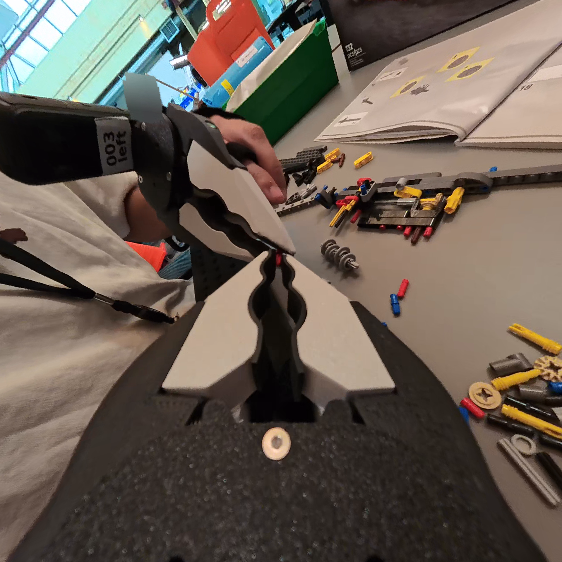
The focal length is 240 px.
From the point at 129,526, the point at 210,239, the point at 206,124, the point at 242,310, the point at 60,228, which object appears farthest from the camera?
the point at 60,228

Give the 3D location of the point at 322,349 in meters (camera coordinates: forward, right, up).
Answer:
(0.075, 0.013, -0.022)

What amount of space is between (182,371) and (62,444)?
159 mm

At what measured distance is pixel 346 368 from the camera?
0.227 feet

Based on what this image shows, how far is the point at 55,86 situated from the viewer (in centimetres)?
432.3

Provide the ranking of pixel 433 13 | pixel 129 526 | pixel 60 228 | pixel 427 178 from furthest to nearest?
pixel 433 13
pixel 60 228
pixel 427 178
pixel 129 526

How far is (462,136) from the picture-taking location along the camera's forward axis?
0.730 ft

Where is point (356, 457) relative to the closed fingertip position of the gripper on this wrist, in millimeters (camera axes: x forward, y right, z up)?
(-105, 16, -51)

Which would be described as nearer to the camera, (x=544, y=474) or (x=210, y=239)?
(x=544, y=474)

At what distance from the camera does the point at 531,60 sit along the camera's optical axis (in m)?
0.222

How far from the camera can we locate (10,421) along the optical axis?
139 millimetres

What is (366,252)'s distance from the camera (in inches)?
8.85

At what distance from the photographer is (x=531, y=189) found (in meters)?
0.170

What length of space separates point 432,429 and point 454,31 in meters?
0.556

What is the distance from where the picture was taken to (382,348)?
0.076 m

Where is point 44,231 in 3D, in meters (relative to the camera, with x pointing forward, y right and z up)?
(0.226, -0.227, 0.047)

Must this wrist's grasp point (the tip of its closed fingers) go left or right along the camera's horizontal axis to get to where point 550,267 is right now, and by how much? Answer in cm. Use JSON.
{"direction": "right", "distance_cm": 16.1}

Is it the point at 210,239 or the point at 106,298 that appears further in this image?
the point at 106,298

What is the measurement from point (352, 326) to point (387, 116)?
0.346 meters

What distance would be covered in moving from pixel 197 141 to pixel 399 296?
0.596 ft

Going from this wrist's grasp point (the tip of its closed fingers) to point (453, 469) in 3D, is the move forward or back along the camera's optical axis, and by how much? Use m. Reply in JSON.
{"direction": "back", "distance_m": 0.103}

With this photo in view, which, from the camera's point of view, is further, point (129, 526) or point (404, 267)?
point (404, 267)

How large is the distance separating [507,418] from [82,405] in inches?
10.19

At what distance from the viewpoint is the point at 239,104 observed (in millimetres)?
475

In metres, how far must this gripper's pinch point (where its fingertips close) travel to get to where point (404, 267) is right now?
0.111

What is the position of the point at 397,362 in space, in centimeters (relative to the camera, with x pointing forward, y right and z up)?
(7.1, 3.5, -2.5)

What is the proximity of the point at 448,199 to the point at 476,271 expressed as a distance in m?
0.069
